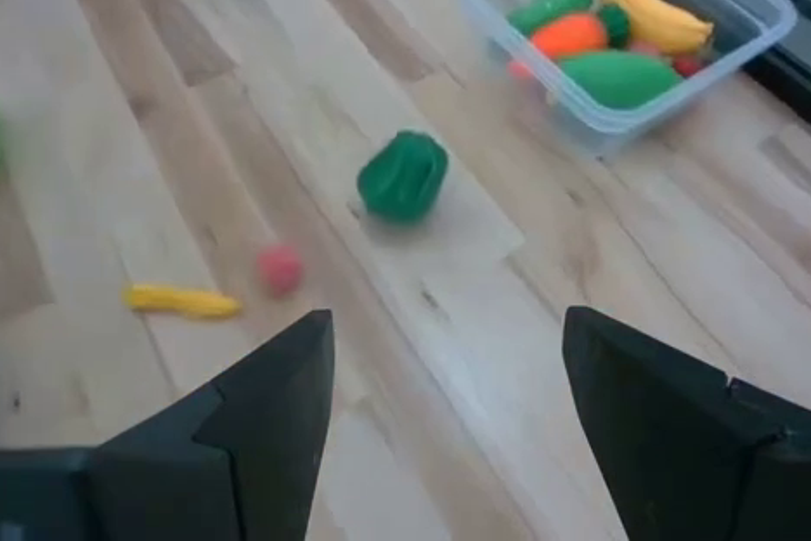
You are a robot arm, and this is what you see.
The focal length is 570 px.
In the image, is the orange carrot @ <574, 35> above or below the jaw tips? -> above
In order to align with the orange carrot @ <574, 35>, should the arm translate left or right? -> right
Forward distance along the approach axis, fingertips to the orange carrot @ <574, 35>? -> 31.3 cm
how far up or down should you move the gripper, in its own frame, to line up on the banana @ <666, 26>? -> 5.3 cm up
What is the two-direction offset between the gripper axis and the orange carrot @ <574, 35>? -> 11.0 cm to the right and 4.7 cm up
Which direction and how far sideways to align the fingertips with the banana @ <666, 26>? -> 17.6 cm to the right
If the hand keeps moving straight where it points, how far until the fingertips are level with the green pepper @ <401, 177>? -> 21.7 cm
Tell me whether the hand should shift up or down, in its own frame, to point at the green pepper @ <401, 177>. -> down
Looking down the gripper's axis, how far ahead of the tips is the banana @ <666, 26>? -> 32.2 cm
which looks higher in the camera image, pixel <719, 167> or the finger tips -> pixel <719, 167>
